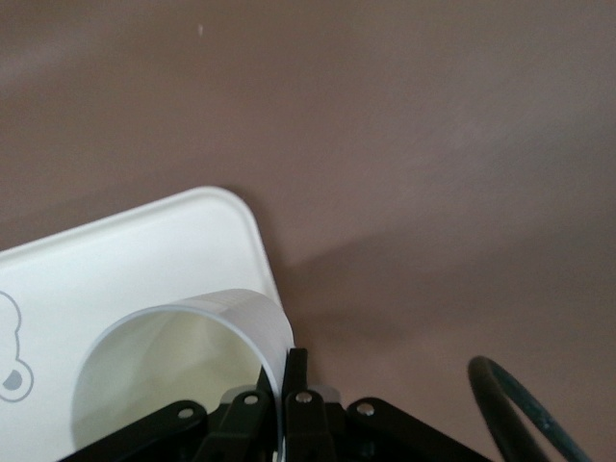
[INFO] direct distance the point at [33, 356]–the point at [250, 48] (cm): 26.3
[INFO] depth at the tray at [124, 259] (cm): 25.3
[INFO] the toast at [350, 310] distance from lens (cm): not found
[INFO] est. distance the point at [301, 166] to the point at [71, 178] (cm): 16.0
